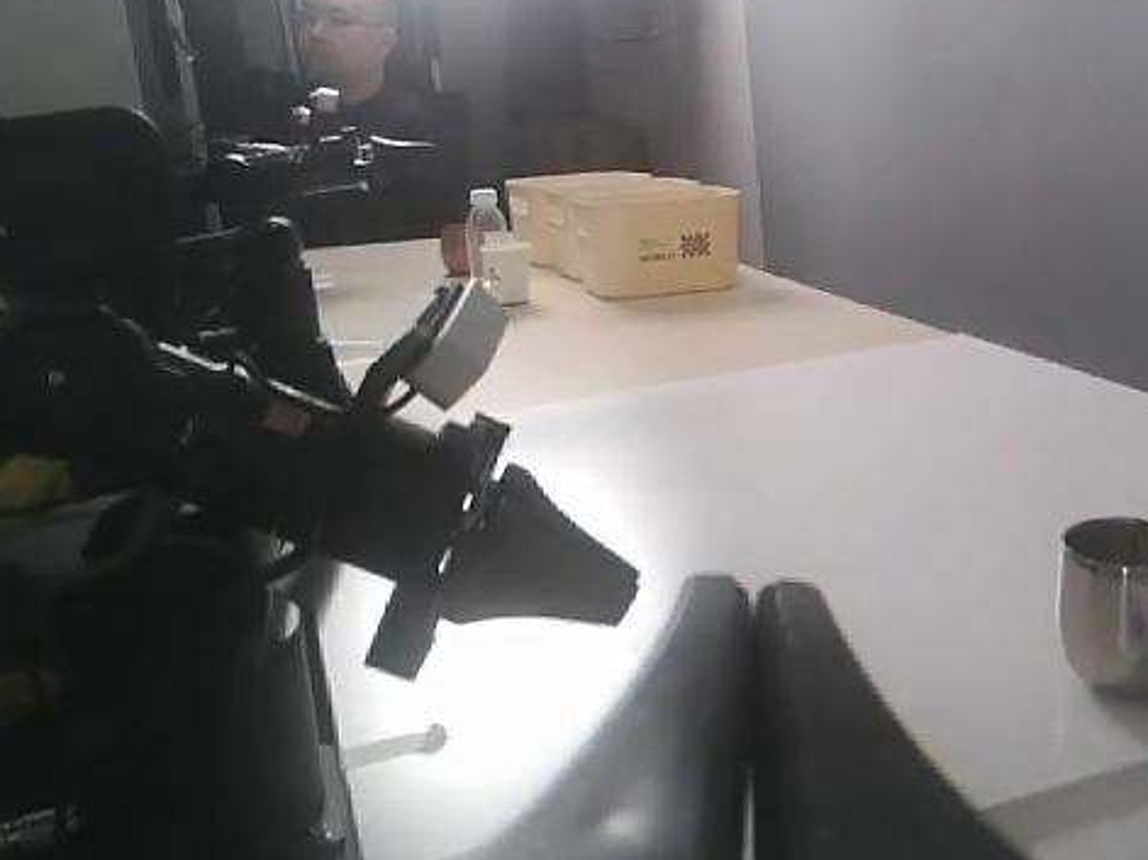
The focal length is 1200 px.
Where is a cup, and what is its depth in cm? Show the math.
Position in the image: (1132, 576)
Edges: (1132, 520), (1132, 695)
Span in pixels = 695 - 520 = 175 px
Real span ≈ 8.9 cm
Depth = focal length · real span / span in pixels = 1200 · 8.9 / 175 = 61.0 cm
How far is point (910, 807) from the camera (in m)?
0.077
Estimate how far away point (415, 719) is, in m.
0.635
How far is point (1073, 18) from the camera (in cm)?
161.2
